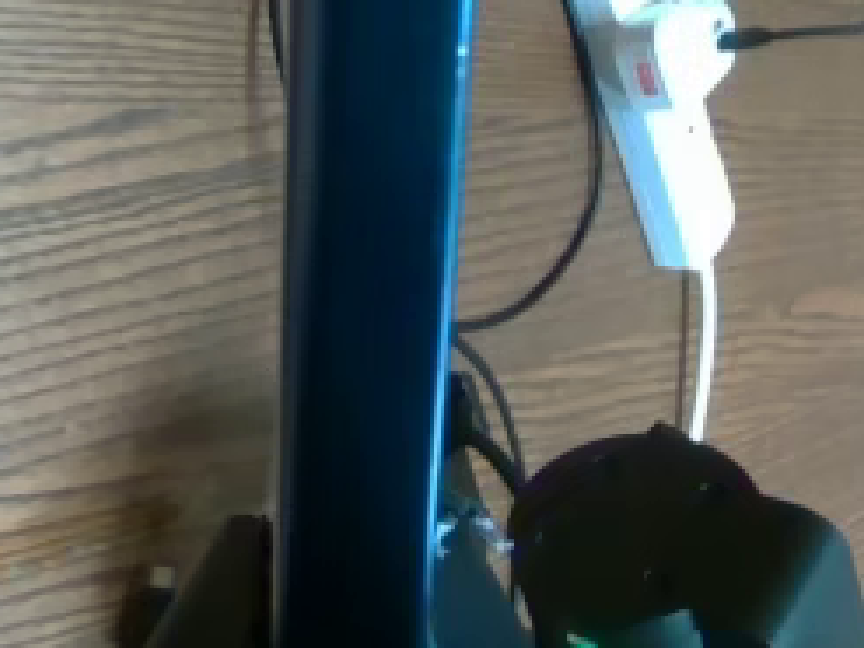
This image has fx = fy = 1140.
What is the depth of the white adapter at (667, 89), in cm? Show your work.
True size ≈ 6.0 cm
Endpoints: (607, 109), (724, 72)
Apparent size = √((724 - 607)² + (109 - 72)²) = 123 px
Depth = focal length · true size / apparent size = 1140 · 6.0 / 123 = 55.6 cm
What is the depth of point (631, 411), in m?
0.615
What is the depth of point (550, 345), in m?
0.566
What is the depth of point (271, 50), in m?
0.446
